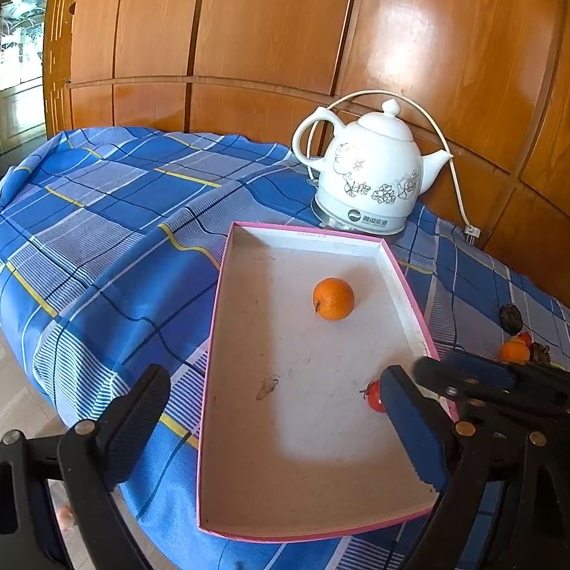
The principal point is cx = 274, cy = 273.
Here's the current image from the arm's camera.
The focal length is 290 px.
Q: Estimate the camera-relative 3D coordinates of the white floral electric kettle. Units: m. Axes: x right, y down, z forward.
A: (0.123, -0.136, 0.336)
